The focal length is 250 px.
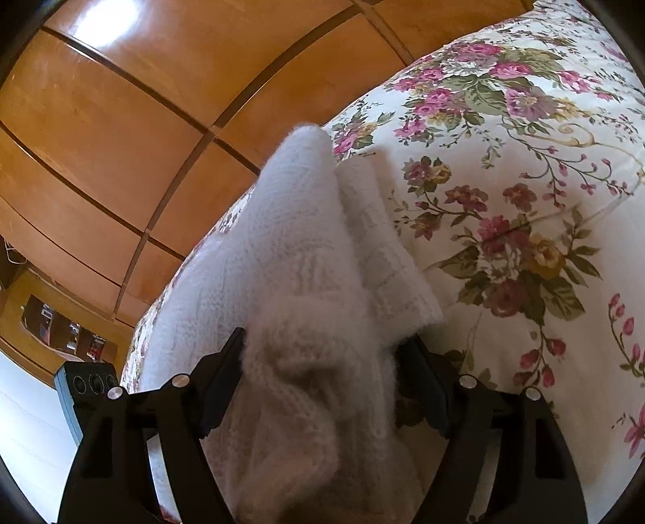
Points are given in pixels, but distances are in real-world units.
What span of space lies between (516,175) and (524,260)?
5.7 centimetres

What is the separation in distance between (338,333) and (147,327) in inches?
29.49

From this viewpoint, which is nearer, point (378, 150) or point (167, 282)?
point (378, 150)

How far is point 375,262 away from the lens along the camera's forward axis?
4.74 inches

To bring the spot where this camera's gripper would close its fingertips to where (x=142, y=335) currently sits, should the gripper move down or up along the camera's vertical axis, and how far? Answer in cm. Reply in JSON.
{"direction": "down", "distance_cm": 16.3}

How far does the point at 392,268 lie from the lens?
11.5 centimetres

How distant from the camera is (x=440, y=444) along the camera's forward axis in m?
0.071

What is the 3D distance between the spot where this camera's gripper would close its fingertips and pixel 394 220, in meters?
0.082

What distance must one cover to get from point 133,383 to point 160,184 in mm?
563

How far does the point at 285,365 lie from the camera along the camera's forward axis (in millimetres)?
85

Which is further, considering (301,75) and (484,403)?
(301,75)

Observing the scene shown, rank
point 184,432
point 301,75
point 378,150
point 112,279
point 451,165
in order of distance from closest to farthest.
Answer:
point 184,432 → point 451,165 → point 378,150 → point 301,75 → point 112,279

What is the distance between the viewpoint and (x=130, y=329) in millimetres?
1018

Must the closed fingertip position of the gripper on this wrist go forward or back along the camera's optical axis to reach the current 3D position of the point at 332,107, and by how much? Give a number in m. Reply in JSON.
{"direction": "forward", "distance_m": 0.254}

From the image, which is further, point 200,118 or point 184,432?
point 200,118

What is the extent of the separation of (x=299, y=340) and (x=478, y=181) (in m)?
0.129

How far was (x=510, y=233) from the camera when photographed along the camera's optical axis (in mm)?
90

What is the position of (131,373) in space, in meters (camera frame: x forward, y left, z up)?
(0.560, 0.606, -0.323)

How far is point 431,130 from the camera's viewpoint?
0.546ft

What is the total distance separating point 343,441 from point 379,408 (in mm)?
19

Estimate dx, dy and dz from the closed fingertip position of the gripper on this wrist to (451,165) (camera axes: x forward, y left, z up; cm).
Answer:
(0.9, -8.4, 10.7)

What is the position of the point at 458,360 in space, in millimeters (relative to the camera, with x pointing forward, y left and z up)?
(85, -55, -36)

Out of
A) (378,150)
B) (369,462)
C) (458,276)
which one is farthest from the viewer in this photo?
(378,150)

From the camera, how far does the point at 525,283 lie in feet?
0.254

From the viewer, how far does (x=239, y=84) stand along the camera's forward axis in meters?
0.330

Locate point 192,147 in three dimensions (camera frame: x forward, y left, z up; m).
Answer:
(0.415, 0.271, 0.257)

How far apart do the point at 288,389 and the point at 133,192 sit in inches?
25.64
